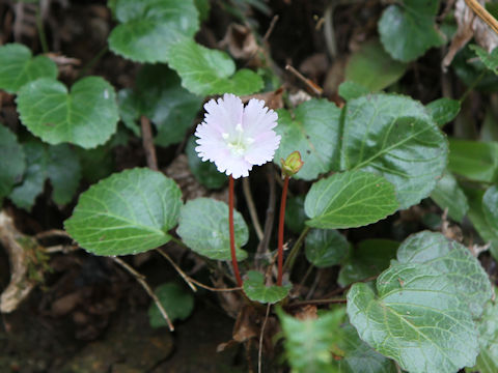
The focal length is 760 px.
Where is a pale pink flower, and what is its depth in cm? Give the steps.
Location: (237, 135)
Edge pixels: (195, 135), (279, 136)
Size in pixels = √((279 - 195)² + (136 - 135)²) = 84 px
Real size ≈ 2.7 cm
Depth = focal length × real size / size in pixels = 760 × 2.7 / 84 = 24.4 cm
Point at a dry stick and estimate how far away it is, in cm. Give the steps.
Location: (190, 279)
Edge pixels: (157, 251), (237, 290)
Size in pixels = √((237 - 157)² + (290 - 251)²) = 89 px
Real size ≈ 3.2 cm
Depth = focal length × real size / size in pixels = 760 × 3.2 / 89 = 27.3 cm
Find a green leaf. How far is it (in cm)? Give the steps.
Location: (126, 212)
Edge pixels: (67, 232), (181, 193)
Size in pixels = √((181 - 67)² + (232 - 193)²) = 120 px
Real size ≈ 4.4 cm
Depth = focal length × real size / size in pixels = 760 × 4.4 / 120 = 27.9 cm
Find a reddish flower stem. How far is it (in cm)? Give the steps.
Location: (232, 231)
Edge pixels: (229, 176), (237, 284)
Size in pixels = √((237 - 229)² + (284 - 176)²) = 108 px
Real size ≈ 3.5 cm
Depth = focal length × real size / size in pixels = 760 × 3.5 / 108 = 24.6 cm
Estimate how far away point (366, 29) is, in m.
0.353
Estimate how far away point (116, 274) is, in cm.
34.0
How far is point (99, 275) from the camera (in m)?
0.341
